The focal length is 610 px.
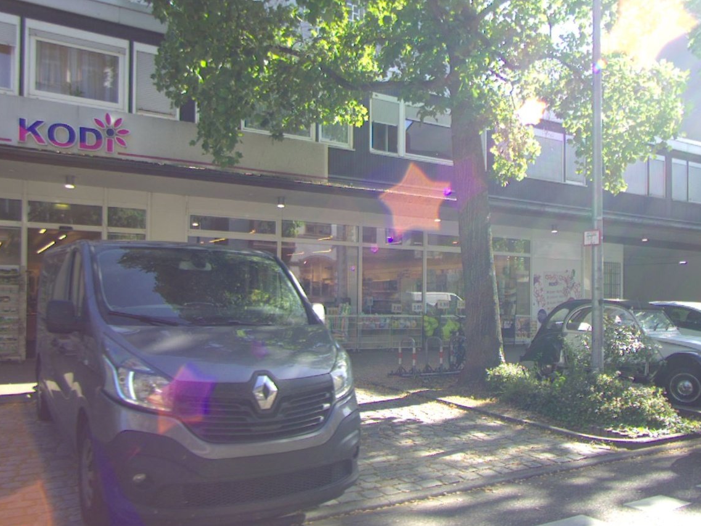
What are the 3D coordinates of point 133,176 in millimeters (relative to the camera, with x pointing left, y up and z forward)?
(4239, 1613, 11746)

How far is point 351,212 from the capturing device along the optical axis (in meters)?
15.8

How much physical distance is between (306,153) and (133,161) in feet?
11.8

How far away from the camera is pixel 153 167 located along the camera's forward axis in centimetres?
1109

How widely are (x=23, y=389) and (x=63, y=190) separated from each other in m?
5.19

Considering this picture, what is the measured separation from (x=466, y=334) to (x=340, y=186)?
15.9ft

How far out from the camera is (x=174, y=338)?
375 centimetres

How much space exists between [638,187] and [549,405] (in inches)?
682

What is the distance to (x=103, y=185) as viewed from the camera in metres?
12.5

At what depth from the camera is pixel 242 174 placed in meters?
12.0

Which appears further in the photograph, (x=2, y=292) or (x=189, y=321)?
(x=2, y=292)

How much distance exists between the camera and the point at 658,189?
918 inches

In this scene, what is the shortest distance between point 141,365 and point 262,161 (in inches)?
357

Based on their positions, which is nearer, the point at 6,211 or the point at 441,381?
the point at 441,381

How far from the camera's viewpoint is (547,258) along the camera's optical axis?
19.9 m

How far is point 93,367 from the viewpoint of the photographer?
367cm

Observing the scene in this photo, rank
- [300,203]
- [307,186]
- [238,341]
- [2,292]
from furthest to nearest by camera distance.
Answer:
[300,203] → [307,186] → [2,292] → [238,341]

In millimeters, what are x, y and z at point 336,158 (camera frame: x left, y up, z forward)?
(372, 2552, 15651)

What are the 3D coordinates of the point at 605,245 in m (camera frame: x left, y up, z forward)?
(-8.84, 0.59, 21.49)

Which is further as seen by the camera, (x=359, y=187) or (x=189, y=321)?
(x=359, y=187)

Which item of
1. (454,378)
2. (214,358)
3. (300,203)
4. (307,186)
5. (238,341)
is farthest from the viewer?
(300,203)

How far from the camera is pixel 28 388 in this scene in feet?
26.6

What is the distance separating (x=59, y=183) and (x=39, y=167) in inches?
44.6
